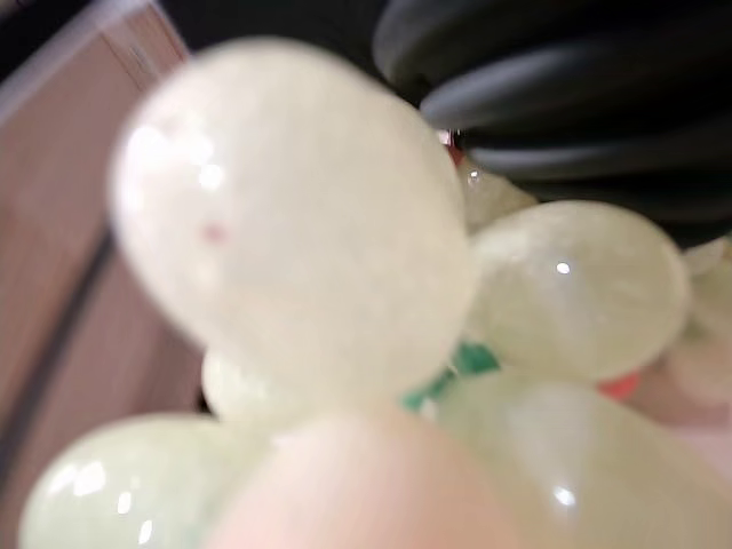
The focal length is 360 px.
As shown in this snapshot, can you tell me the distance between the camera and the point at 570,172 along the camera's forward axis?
0.060 metres

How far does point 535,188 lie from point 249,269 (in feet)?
0.174

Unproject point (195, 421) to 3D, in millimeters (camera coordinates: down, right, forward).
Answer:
(22, -31, 63)

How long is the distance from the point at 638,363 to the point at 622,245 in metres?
0.020

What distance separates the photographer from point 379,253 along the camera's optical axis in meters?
0.050

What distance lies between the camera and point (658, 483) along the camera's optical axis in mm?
72

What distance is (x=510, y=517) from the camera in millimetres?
70

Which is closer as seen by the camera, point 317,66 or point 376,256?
point 376,256

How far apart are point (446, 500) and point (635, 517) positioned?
0.154 feet

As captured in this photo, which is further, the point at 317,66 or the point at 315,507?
the point at 317,66

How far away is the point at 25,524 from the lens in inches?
3.25

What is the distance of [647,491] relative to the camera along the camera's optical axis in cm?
7.4

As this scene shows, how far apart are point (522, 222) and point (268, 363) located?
0.052m

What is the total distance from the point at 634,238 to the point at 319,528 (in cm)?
6.8

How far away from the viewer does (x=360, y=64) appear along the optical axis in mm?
74

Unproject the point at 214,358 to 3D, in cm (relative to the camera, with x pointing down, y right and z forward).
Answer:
(1.1, -2.8, 6.4)

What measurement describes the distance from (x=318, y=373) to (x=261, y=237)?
0.022 meters

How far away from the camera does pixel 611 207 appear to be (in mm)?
64

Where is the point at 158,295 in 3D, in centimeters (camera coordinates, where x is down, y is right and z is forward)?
(0.0, -3.8, 6.4)

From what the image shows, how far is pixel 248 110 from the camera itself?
0.049 metres
